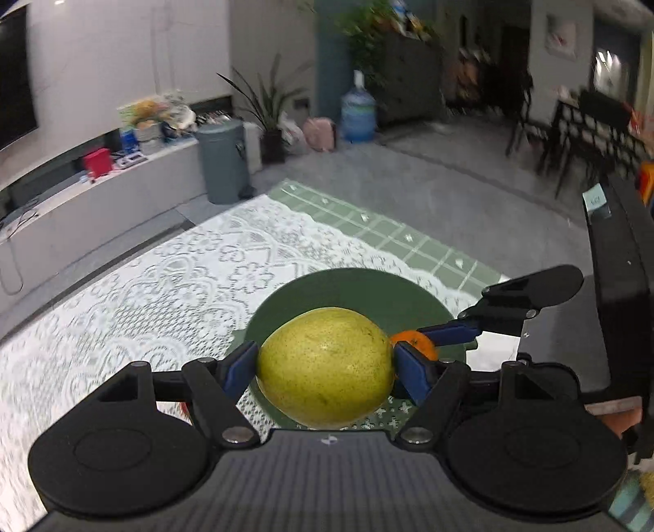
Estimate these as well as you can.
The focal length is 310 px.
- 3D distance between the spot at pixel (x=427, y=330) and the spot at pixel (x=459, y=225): 126.7 centimeters
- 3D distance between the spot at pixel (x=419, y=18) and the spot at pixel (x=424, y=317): 362.2 centimeters
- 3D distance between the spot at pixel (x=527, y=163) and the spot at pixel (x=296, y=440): 304.4 centimeters
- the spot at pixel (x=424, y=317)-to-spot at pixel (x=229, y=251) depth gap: 17.7 centimeters
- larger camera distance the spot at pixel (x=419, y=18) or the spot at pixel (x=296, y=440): the spot at pixel (x=419, y=18)
